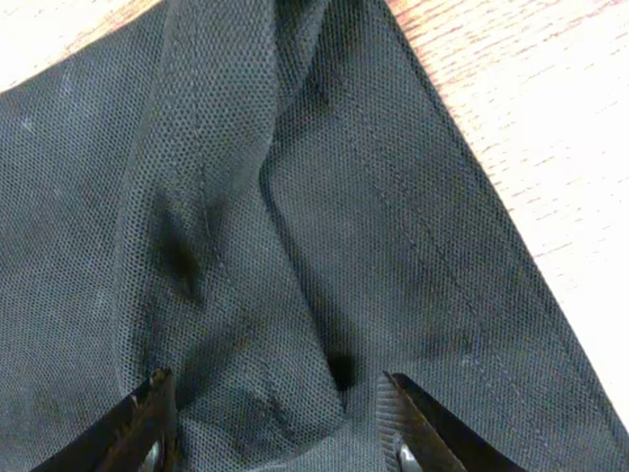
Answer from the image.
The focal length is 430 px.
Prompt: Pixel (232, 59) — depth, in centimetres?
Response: 7.4 centimetres.

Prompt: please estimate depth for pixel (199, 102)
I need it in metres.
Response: 0.077 metres.

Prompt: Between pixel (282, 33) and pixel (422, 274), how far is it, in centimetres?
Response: 6.2 centimetres.

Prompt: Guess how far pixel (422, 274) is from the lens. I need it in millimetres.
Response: 103 millimetres.

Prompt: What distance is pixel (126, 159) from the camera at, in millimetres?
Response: 96 millimetres.

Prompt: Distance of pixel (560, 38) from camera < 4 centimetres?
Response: No.

